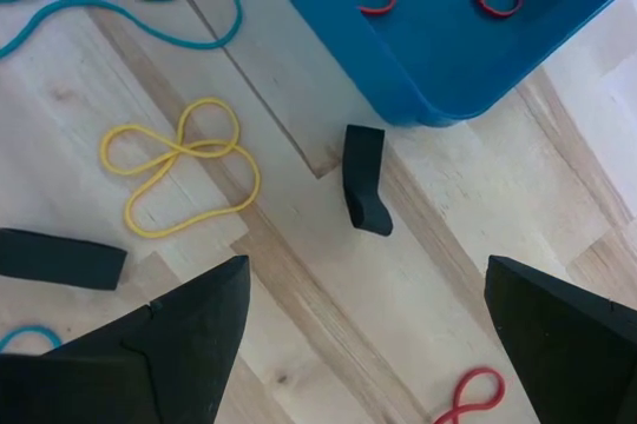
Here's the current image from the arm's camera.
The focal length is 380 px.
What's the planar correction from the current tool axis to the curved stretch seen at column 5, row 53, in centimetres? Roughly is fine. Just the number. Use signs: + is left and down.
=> (+17, -6)
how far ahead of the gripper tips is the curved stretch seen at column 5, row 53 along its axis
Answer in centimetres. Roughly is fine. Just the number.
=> 10
